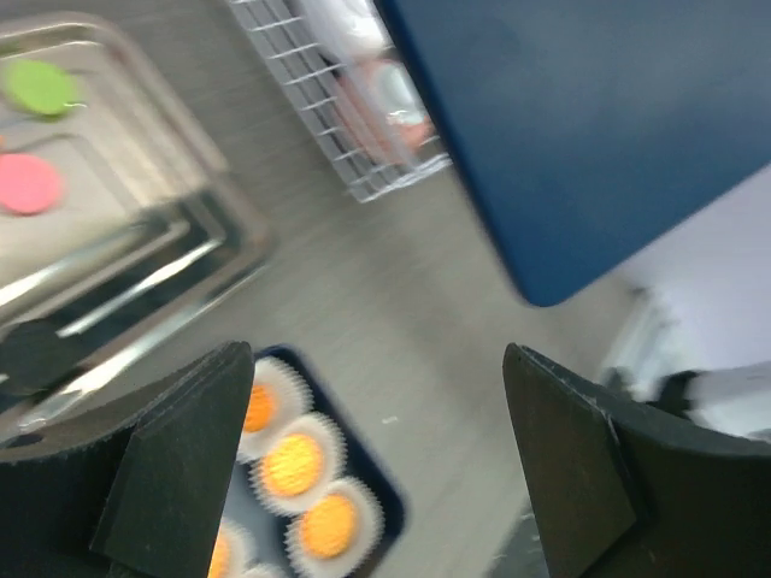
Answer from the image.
In the approach direction, what's the distance between the fingertips and the orange cookie at (328, 524) (centimeters)? Leave out the unit.
1.9
In the approach direction, what's the distance between the fingertips and the dark blue dish at (245, 511) (centimeters)? Leave out the unit.
1.9
Estimate how far the dark blue dish at (245, 511) sits to the left or right of the gripper tips. (in centimeters) Leave out the unit. Positive means right.
-10.4
